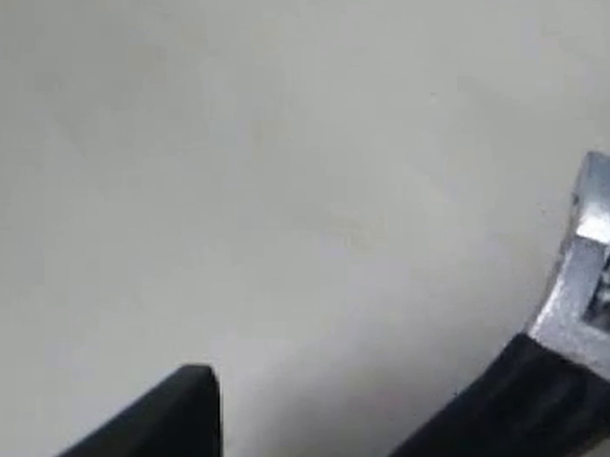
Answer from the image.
**Question:** What is the depth value of the surface at <358, 225> (mm)? Digits only.
**Answer:** 150

**Question:** Say the depth of the pale table at <196, 105>. Give it in mm. Digits only.
**Answer:** 161

**Question:** What distance is the surface at <81, 301> from the camera at (mm)? Digits only.
**Answer:** 157

